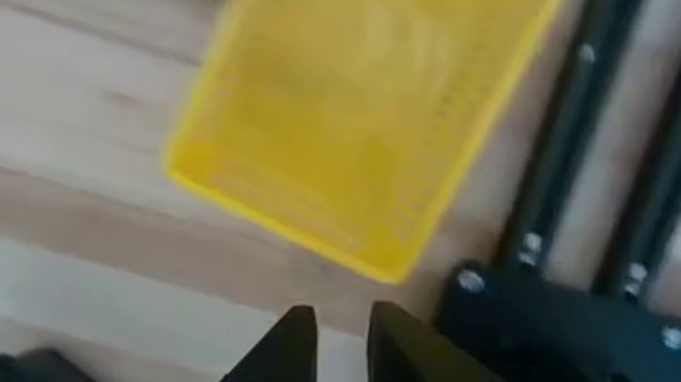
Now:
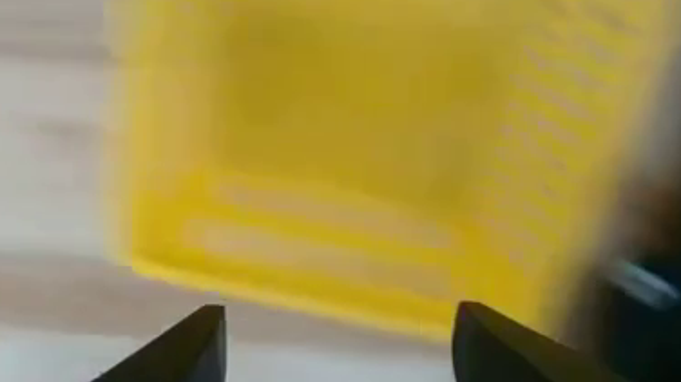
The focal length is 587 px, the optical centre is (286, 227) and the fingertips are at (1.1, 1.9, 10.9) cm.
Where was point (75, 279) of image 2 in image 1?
[81, 210]
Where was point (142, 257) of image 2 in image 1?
[179, 174]
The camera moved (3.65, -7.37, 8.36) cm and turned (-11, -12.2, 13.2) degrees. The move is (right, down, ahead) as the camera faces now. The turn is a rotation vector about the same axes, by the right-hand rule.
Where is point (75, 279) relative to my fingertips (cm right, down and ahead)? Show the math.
Match in image 1: (81, 210)
Lens distortion: small
With the camera's turn undone = (81, 210) rotated by (11, 12.2, -13.2) degrees = (199, 132)
Shift in y = 132 - 279 = -147 px
Pixels from centre = 132 - 227 = -95 px
Depth = (focal length × move down - pixels from centre × move ahead) / shift = (587 × (-7.37) - (-95) × 8.36) / (-147) = (-4326.19 - (-794.2)) / (-147) = -3531.99 / (-147) = 24.0 cm
Right of the camera = (x - centre x) × depth / focal length = (75 - 286) × 24.0 / 587 = -8.6 cm
Down from the camera = (y - centre y) × depth / focal length = (279 - 227) × 24.0 / 587 = 2.1 cm
From the fingertips = (right, down, depth) - fingertips = (-8.6, 2.1, 24.0) - (1.1, 1.9, 10.9) = (-9.7, 0.2, 13.1) cm
If I closed now, would that point be between the fingertips? no
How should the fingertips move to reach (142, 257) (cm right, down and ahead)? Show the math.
Match in image 1: (179, 174)
Lens distortion: small
With the camera's turn undone = (179, 174) rotated by (11, 12.2, -13.2) degrees = (280, 72)
Shift in y = 72 - 257 = -185 px
Pixels from centre = 72 - 227 = -155 px
Depth = (focal length × move down - pixels from centre × move ahead) / shift = (587 × (-7.37) - (-155) × 8.36) / (-185) = (-4326.19 - (-1295.8)) / (-185) = -3030.39 / (-185) = 16.4 cm
Right of the camera = (x - centre x) × depth / focal length = (142 - 286) × 16.4 / 587 = -4.0 cm
Down from the camera = (y - centre y) × depth / focal length = (257 - 227) × 16.4 / 587 = 0.8 cm
From the fingertips = (right, down, depth) - fingertips = (-4.0, 0.8, 16.4) - (1.1, 1.9, 10.9) = (-5.1, -1.1, 5.5) cm
If I closed now, would that point be between the fingertips? no
